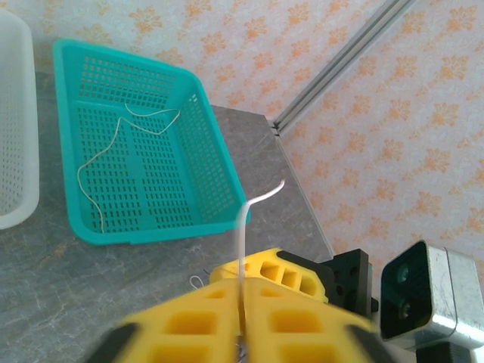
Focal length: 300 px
Input: Sideways move to line up with the outer white basket at column 19, row 134, please. I need it in cm. Return JSON. Use signs: + is left.
Output: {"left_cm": 27.9}
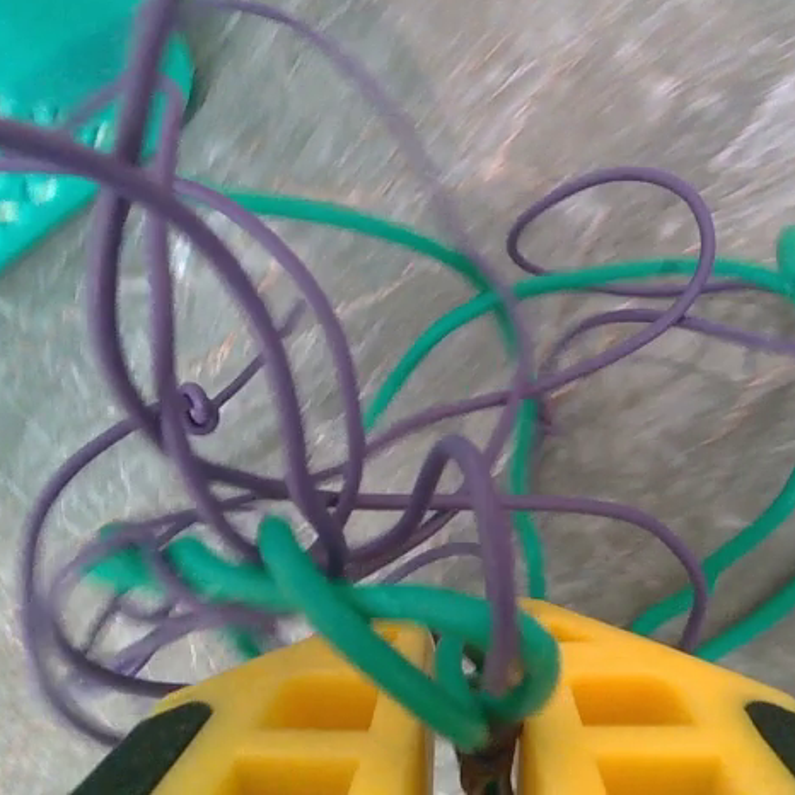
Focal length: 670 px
Input: Sideways move to line up with the teal basket at column 19, row 48, please. I need it in cm. Return JSON. Use signs: + is left.
Output: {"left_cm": 7.6}
